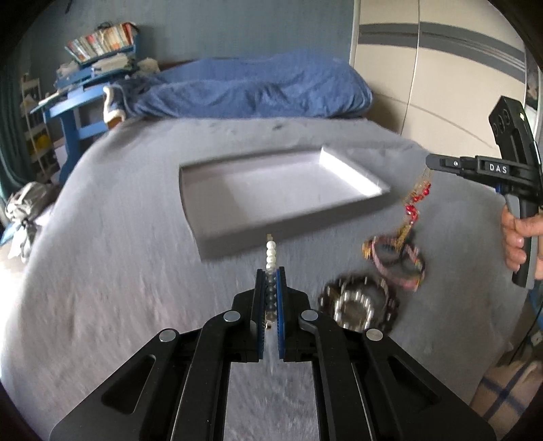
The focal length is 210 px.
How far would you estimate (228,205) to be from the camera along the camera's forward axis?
292mm

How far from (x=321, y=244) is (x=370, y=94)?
1101 mm

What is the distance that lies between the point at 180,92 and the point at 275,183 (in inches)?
32.20

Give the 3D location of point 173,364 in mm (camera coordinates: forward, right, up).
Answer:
(54, -34, -48)

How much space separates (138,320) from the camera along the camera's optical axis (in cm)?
14.9

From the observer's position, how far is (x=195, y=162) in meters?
0.323

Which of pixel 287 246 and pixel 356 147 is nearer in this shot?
pixel 287 246

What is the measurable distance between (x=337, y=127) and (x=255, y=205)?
2.221 feet

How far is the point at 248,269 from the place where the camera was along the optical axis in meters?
0.209

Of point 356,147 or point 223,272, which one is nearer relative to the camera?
point 223,272

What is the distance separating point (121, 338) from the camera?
13.0 cm

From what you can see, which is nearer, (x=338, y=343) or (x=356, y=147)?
(x=338, y=343)

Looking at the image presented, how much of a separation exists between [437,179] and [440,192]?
10.1 cm

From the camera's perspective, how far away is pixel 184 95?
78.0 cm

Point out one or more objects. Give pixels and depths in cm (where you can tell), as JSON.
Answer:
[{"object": "chunky silver bracelet", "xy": [356, 305]}, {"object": "wardrobe", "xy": [441, 74]}, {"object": "rumpled blue blanket", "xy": [251, 88], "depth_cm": 84.1}, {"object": "shallow white box lid", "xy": [204, 234]}, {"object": "white pearl strand", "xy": [270, 252]}]

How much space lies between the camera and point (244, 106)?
0.857 m

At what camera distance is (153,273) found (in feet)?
0.633

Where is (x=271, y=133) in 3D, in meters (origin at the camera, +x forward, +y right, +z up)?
(0.590, 0.001, 0.272)
